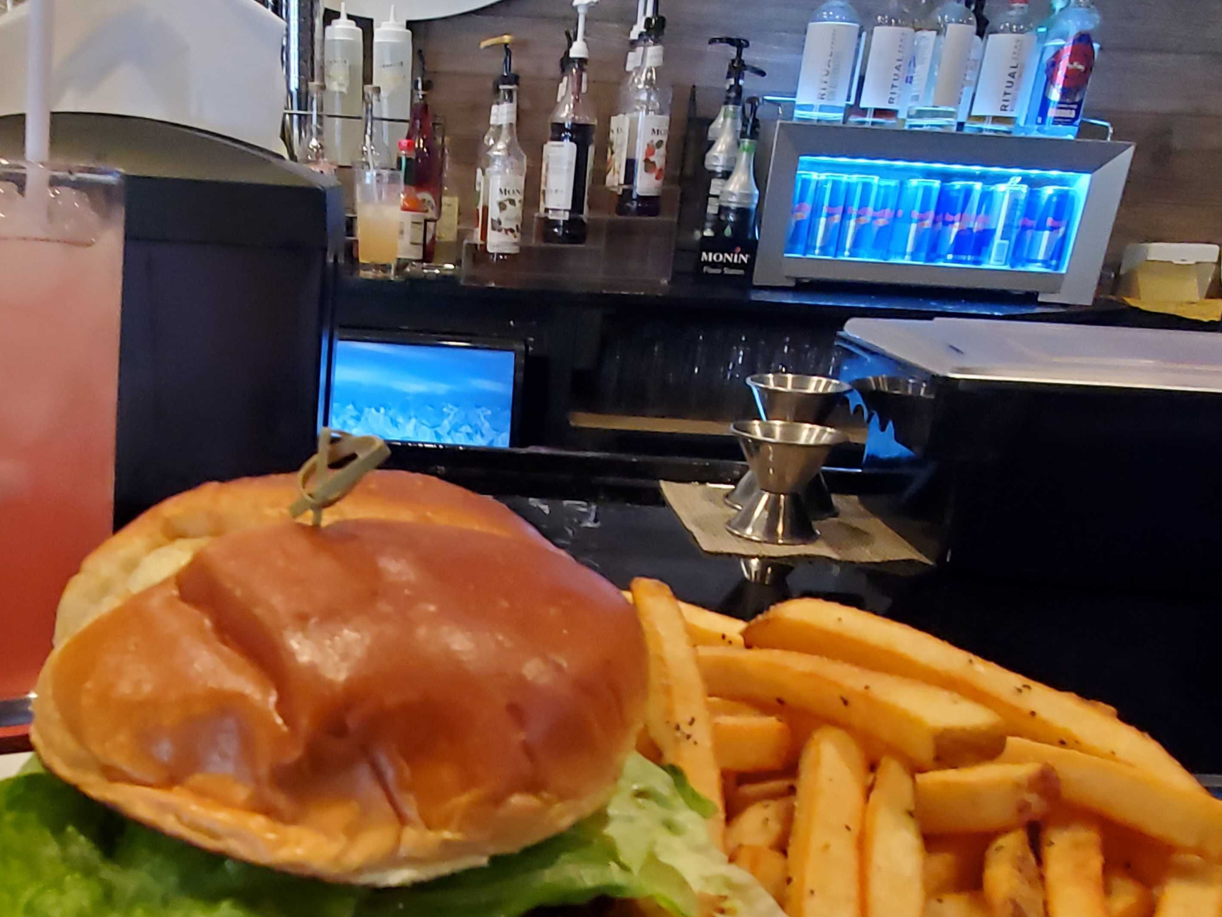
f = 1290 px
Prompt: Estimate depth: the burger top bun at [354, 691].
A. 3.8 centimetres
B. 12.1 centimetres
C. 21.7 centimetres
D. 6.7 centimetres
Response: C.

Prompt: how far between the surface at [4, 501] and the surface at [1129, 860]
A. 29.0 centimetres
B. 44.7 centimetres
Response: A.

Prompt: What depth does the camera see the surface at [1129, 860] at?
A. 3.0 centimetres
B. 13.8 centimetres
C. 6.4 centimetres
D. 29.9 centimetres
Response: D.

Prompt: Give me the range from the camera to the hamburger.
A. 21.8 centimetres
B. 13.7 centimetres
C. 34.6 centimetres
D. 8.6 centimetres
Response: A.

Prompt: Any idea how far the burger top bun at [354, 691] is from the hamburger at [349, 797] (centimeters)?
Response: 1.8 centimetres

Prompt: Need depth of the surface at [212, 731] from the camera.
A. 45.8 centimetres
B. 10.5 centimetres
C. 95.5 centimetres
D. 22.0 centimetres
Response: D.

